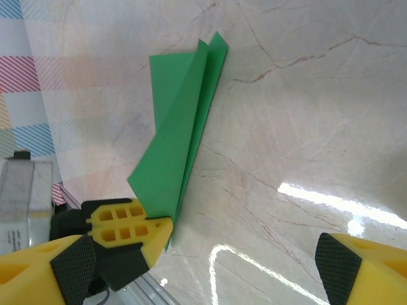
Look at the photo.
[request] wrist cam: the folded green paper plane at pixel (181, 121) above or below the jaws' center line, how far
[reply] up 17mm
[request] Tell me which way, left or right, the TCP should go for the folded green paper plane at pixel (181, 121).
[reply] left
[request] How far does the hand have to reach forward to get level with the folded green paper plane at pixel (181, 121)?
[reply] 92mm
